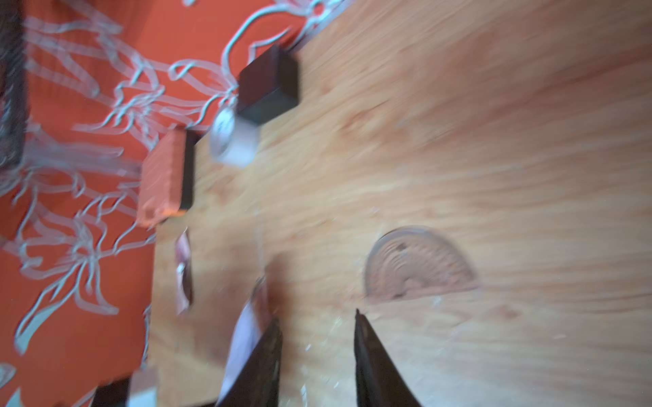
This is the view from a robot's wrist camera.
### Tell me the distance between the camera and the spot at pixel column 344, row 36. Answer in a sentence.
Relative to the camera, the spot at pixel column 344, row 36 sits at a depth of 297 millimeters.

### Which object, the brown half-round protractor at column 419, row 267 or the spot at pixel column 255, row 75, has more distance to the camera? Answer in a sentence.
Of the brown half-round protractor at column 419, row 267 and the spot at pixel column 255, row 75, the one farther from the camera is the spot at pixel column 255, row 75.

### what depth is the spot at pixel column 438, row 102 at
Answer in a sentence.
The camera is separated from the spot at pixel column 438, row 102 by 211 millimeters.

